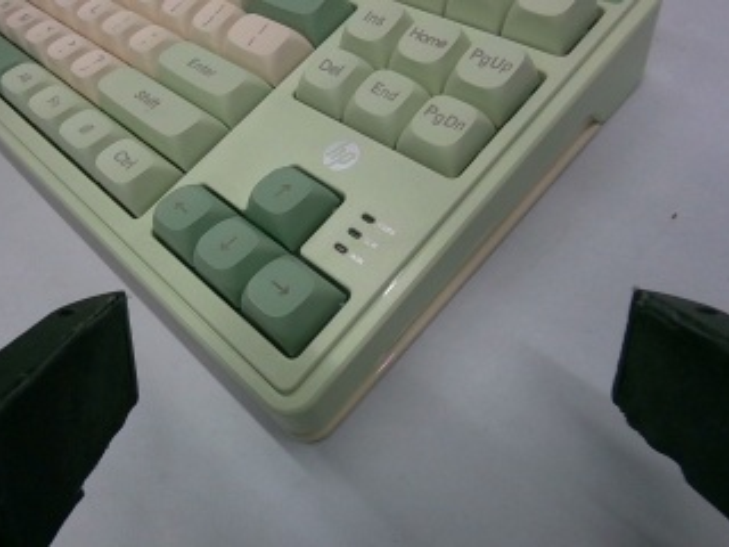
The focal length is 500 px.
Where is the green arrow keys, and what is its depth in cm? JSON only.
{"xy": [251, 251], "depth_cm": 11.4}
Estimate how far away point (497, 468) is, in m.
0.108
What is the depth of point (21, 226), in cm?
17.6
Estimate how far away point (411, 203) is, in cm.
11.7
